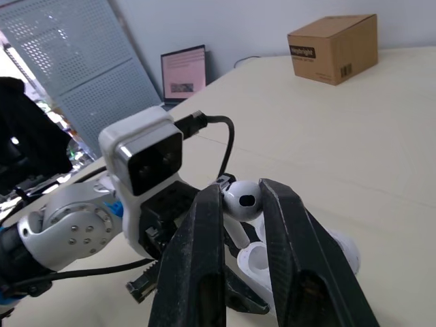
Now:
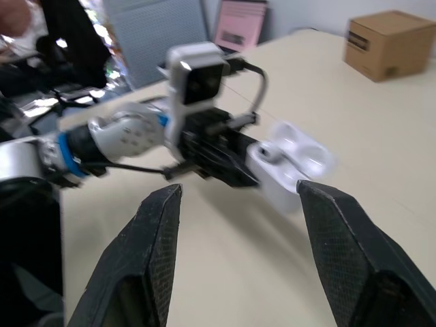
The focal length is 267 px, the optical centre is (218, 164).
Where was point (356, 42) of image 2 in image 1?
[301, 53]
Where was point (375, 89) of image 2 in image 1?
[338, 92]
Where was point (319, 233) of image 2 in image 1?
on the gripper
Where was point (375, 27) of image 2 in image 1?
[315, 34]
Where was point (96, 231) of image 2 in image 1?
out of view
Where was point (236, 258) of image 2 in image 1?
out of view
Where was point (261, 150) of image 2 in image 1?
moved
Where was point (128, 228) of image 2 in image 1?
on the gripper
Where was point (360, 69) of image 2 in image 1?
[315, 78]
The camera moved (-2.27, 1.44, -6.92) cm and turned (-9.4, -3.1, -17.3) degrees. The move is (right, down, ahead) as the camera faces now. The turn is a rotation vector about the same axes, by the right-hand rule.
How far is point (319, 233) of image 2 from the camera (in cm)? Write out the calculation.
Same point in image 1: it moves with the camera, so can't triangulate
Depth by eye ≈ 8.4 cm
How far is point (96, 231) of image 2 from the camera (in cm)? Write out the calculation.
Same point in image 1: out of view, so can't triangulate
Depth by eye ≈ 34.5 cm
